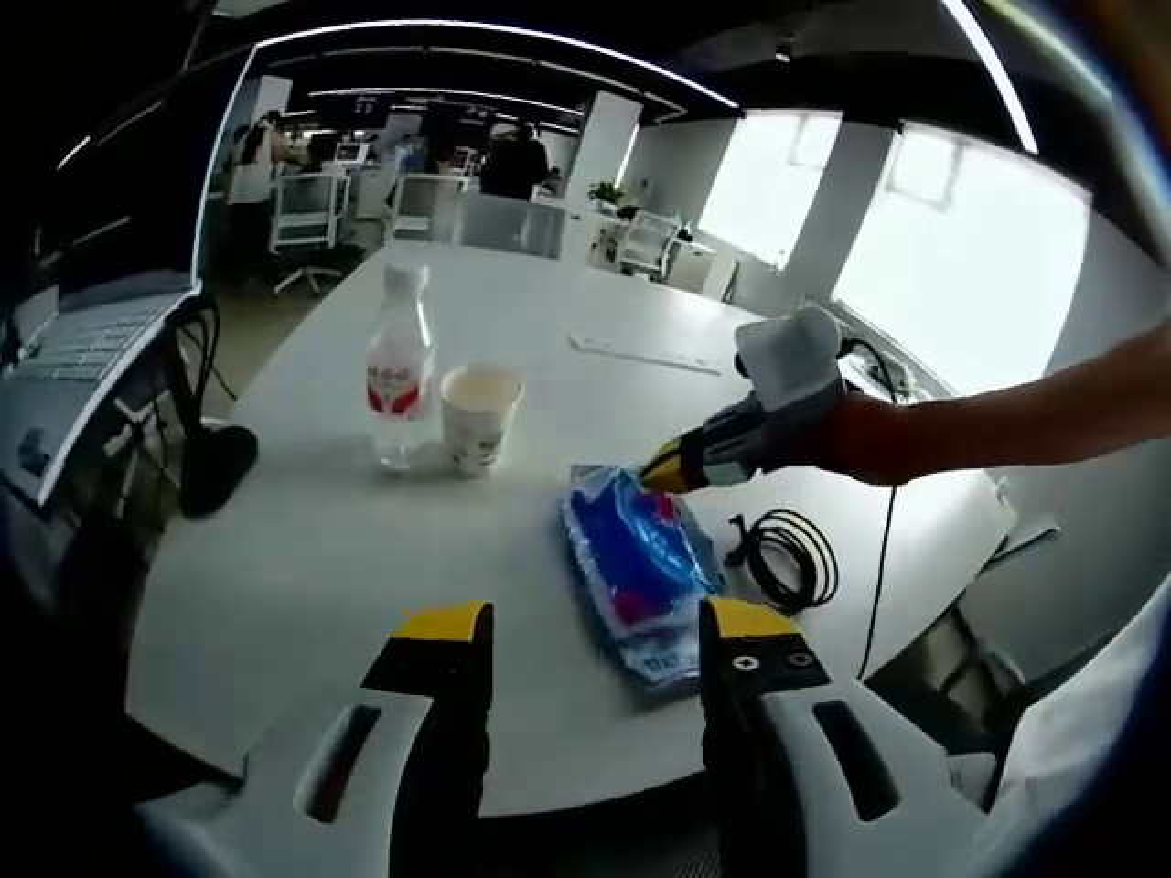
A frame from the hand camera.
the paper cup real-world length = 3.7 inches.
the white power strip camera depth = 24.5 inches.
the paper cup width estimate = 2.1 inches.
